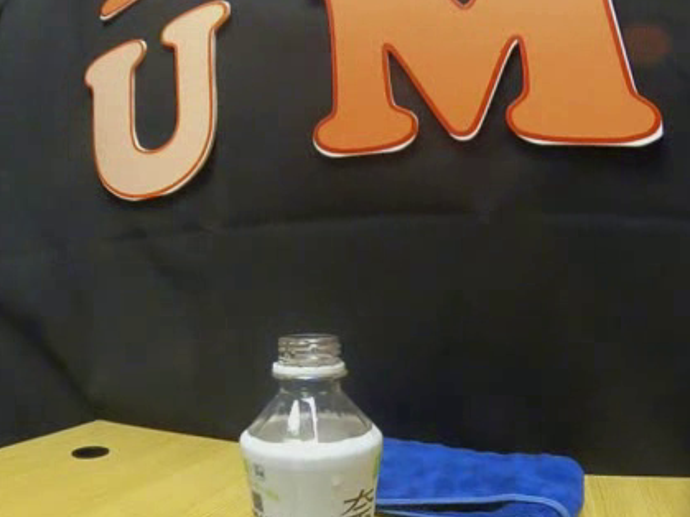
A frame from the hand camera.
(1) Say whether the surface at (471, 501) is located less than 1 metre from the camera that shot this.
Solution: Yes.
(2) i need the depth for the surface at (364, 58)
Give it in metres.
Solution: 0.557 metres.
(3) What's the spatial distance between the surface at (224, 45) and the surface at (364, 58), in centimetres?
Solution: 20.9 centimetres.
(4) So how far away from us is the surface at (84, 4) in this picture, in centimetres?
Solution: 80.3 centimetres.
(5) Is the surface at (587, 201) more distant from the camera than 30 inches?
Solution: No.
